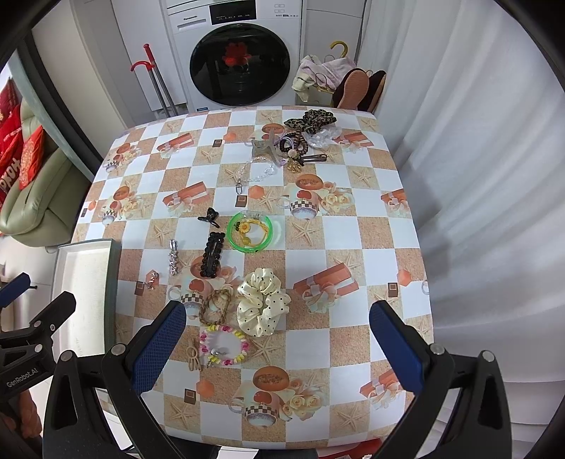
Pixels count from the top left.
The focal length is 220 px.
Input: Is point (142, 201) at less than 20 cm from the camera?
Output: No.
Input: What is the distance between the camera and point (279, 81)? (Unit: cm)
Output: About 88 cm.
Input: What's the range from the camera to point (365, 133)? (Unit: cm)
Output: About 47 cm.
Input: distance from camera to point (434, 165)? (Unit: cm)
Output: About 46 cm.
